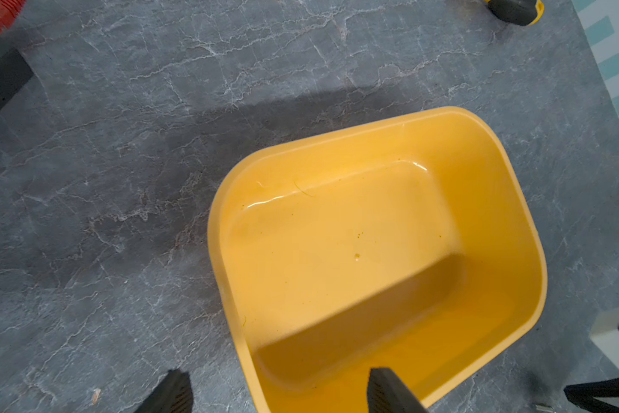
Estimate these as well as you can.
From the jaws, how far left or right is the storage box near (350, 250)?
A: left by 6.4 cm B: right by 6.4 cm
B
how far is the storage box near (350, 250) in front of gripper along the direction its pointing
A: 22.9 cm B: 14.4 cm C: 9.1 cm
B
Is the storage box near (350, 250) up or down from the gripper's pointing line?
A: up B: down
B
